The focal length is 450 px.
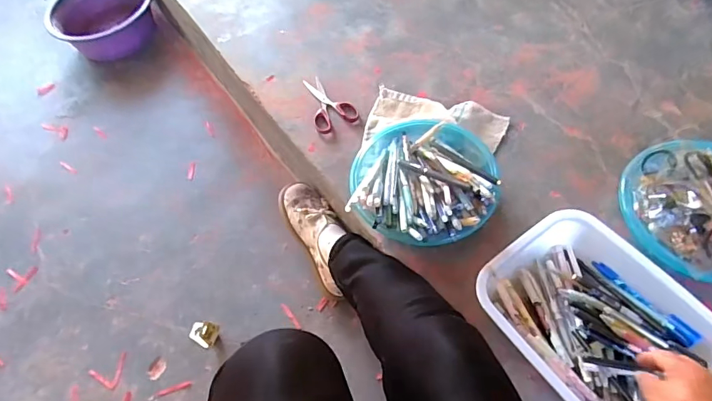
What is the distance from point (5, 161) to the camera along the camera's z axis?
1093 mm

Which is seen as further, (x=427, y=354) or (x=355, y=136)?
(x=355, y=136)

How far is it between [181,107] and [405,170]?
2.440 ft

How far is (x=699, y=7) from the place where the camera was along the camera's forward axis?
95.4 centimetres

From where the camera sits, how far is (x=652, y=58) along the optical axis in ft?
2.93

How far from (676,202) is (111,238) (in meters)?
1.03

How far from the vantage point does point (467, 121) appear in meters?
0.83

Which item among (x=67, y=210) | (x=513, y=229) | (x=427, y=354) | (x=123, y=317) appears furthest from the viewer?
(x=67, y=210)

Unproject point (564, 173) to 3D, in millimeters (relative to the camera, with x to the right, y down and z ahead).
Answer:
(355, -46, 773)

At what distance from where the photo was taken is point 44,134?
1119mm

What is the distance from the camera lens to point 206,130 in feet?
3.76

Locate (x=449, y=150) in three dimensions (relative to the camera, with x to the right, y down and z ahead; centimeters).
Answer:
(15.2, -8.2, 73.5)

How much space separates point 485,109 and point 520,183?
0.517 feet

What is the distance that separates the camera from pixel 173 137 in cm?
115.8

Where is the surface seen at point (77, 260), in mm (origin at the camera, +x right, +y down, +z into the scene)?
(-578, 125, 943)

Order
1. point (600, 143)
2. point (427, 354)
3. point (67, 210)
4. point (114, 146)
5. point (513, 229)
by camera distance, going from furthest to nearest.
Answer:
point (114, 146) > point (67, 210) > point (600, 143) > point (513, 229) > point (427, 354)

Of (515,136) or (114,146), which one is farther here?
(114,146)

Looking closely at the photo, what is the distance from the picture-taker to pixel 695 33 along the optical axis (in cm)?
91.5

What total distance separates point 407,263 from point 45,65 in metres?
1.20

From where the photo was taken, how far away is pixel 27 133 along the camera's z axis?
1.12m

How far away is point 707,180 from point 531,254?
26.0 centimetres

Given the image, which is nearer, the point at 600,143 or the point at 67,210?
the point at 600,143

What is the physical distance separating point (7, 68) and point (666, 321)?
163.8cm
